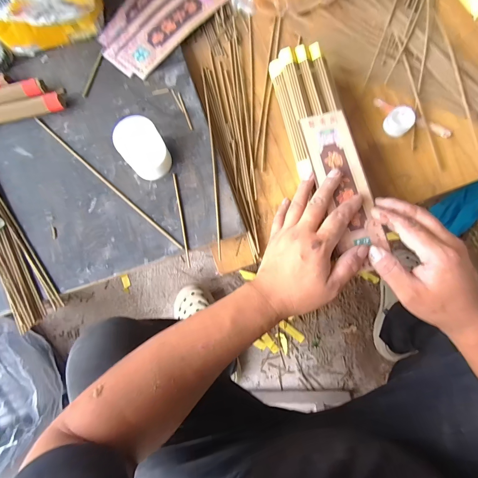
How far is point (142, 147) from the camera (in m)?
0.349
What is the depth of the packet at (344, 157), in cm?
35.1
